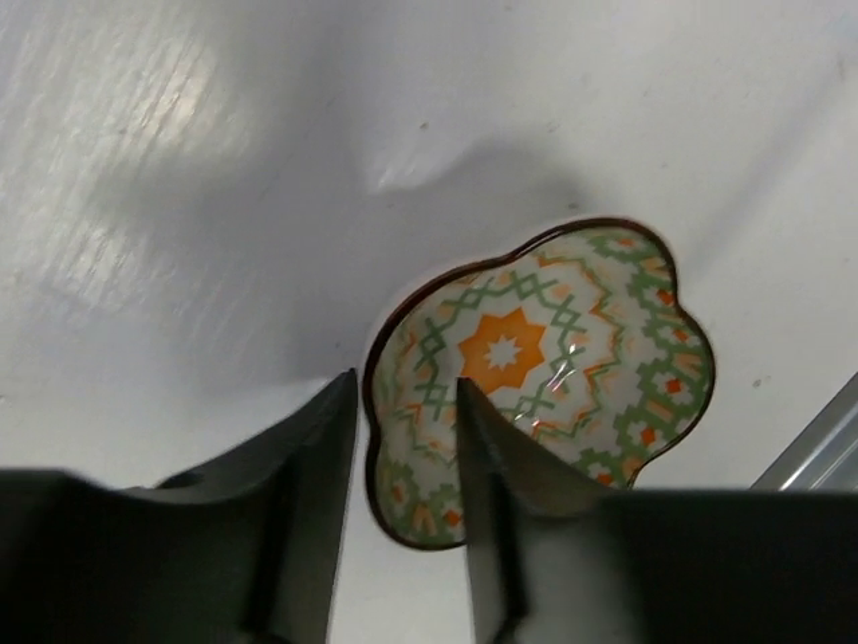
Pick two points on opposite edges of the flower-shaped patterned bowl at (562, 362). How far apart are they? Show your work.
Physical size ≈ 8.8 cm
Opposite edges: (372, 432), (697, 321)
Size in pixels = √((697 - 372)² + (432 - 321)²) = 343 px
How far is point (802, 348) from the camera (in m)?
0.207
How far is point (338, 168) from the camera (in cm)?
13.4
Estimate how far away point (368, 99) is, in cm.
12.9
